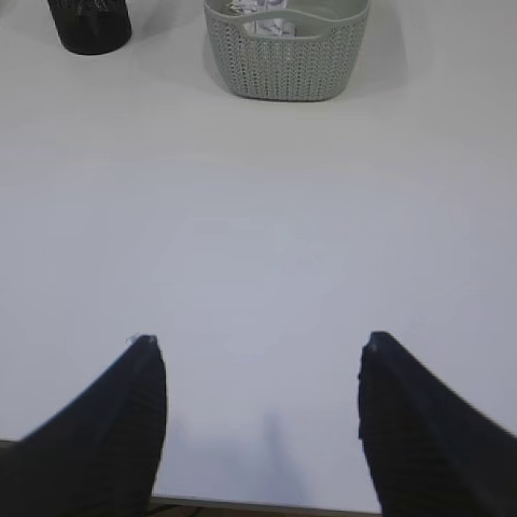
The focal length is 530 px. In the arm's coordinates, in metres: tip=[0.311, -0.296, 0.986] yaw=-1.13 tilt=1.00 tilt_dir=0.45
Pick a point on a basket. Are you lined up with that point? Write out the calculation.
Basket: at (287, 59)
Where the gripper would land if lowered straight down: (258, 488)
Offset right in the picture ~ 0.030 m
Offset up in the picture ~ 0.346 m
Picture right, in the arm's axes = (cos(yaw), sin(yaw)) = (cos(-1.13), sin(-1.13)) = (0.427, -0.904)
Picture up, in the arm's axes = (-sin(yaw), cos(yaw)) = (0.904, 0.427)
Move = offset right * picture right + offset up * picture up = 0.030 * (0.427, -0.904) + 0.346 * (0.904, 0.427) = (0.326, 0.121) m
New position = tip + move = (0.311, -0.296) + (0.326, 0.121) = (0.637, -0.175) m
Length of the move = sqrt(0.326**2 + 0.121**2) = 0.348 m
Lined up (within 0.02 m)? 0.348 >= 0.02, so no
